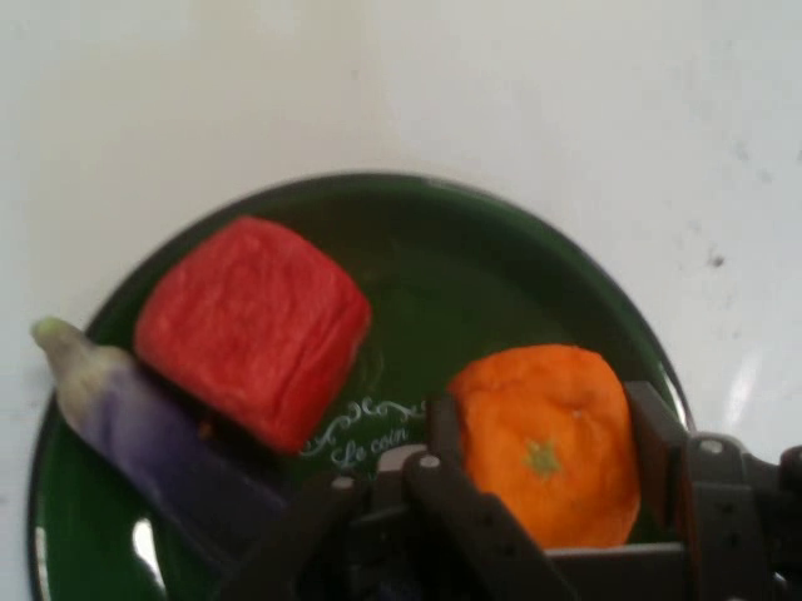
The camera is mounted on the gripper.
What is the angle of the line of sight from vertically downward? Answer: 14°
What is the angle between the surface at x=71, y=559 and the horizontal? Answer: 46°
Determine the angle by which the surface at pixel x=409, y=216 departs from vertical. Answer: 47°
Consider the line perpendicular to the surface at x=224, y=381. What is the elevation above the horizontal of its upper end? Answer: 85°
